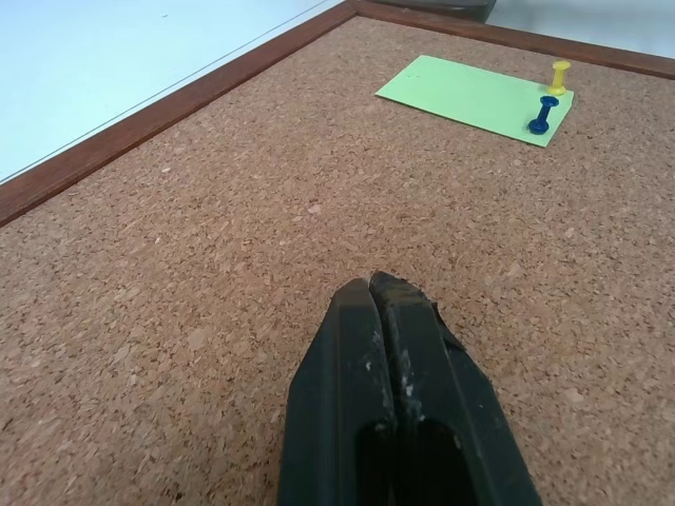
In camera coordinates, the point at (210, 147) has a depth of 16.3 cm.
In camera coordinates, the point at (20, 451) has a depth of 8.9 cm.
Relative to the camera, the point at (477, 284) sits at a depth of 11.6 cm.
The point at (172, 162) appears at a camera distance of 15.7 cm.
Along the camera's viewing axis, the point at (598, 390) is 9.6 cm out.
